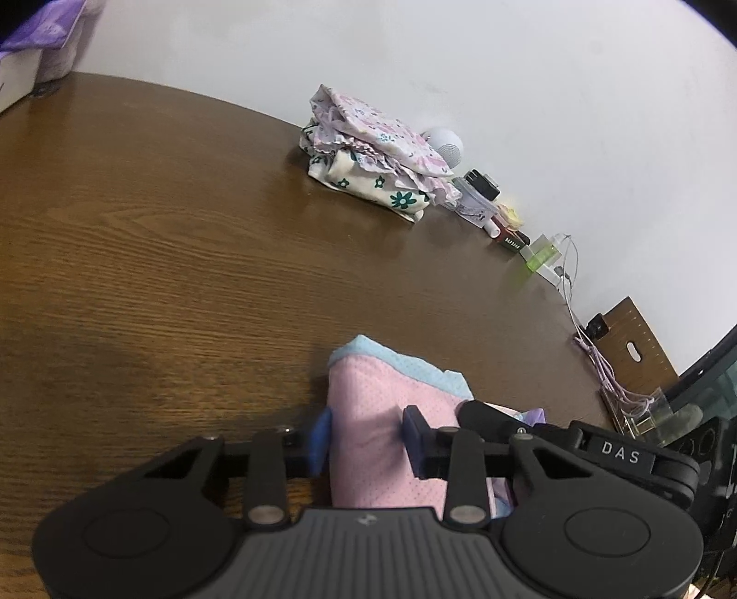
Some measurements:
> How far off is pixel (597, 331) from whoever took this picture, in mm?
792
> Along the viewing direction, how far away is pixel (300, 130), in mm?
466
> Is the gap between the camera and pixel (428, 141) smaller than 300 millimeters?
No
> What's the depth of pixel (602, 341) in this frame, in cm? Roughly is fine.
111
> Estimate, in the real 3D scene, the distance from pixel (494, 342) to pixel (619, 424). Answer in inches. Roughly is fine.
15
